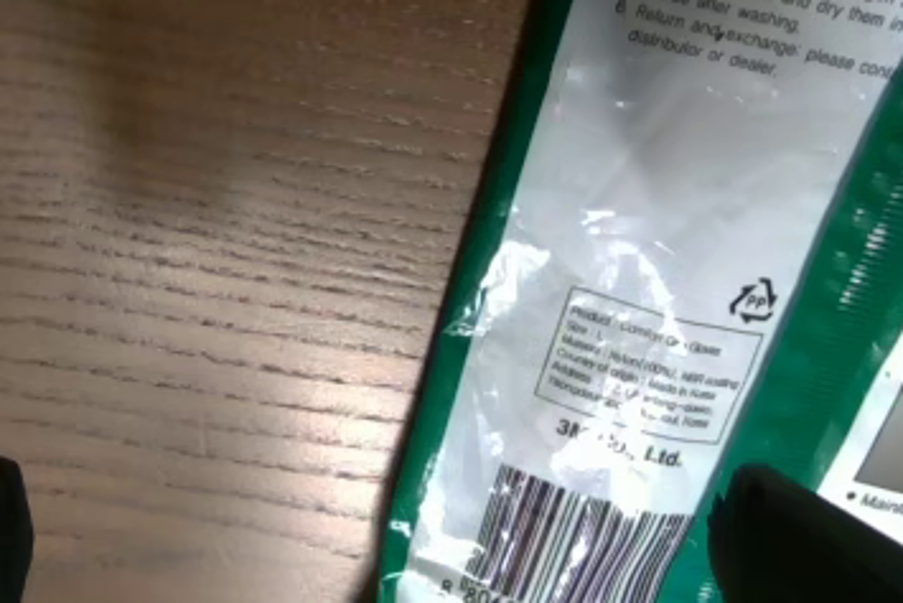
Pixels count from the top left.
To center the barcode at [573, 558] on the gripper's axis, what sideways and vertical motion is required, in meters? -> Go 0.040 m to the right and 0.056 m down.
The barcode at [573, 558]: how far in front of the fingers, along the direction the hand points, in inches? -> 1.7 in forward.
